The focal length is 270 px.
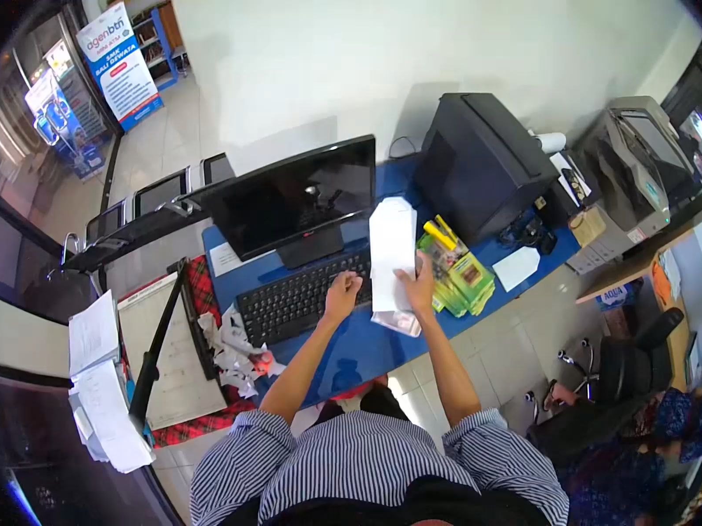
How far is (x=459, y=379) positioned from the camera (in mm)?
407

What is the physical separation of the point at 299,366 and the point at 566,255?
1.01 m

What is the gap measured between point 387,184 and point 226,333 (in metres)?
0.72

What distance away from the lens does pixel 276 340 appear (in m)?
0.64

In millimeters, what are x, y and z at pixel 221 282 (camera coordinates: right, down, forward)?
(-369, 54, 707)

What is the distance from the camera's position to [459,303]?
0.65 metres

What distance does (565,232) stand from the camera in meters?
0.80

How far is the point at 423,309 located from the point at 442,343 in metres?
0.08

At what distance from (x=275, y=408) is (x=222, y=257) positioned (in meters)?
0.49

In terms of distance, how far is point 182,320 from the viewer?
2.054 ft

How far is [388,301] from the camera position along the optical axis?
58.8 centimetres

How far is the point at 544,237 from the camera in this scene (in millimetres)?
776

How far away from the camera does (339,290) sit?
54.3 centimetres

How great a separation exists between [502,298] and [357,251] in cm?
47.2

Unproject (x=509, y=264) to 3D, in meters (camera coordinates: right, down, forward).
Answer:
(0.503, 0.004, 0.751)

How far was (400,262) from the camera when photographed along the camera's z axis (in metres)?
0.60

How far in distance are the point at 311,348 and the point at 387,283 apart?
23.1 cm

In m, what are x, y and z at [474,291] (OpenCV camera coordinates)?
(0.317, 0.072, 0.640)
